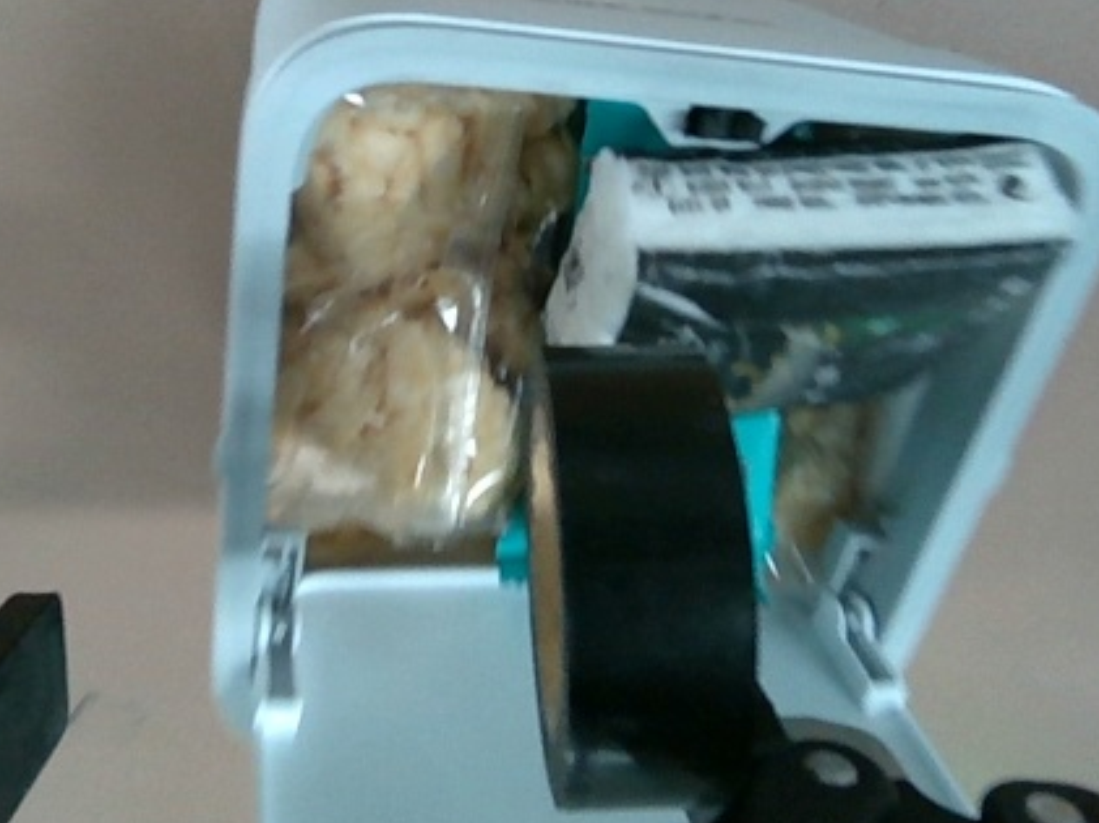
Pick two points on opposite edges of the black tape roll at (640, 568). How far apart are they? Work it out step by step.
Real size ≈ 5.4 cm
Opposite edges: (608, 349), (668, 802)
Apparent size = √((668 − 608)² + (802 − 349)²) = 457 px
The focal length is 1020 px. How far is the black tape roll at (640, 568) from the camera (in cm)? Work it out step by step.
Depth = focal length × real size ÷ apparent size = 1020 × 5.4 ÷ 457 = 12.1 cm
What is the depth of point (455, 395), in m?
0.194
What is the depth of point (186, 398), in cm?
30.0
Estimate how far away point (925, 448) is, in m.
0.202
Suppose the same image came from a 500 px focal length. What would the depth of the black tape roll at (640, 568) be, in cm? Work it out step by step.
Depth = focal length × real size ÷ apparent size = 500 × 5.4 ÷ 457 = 5.9 cm
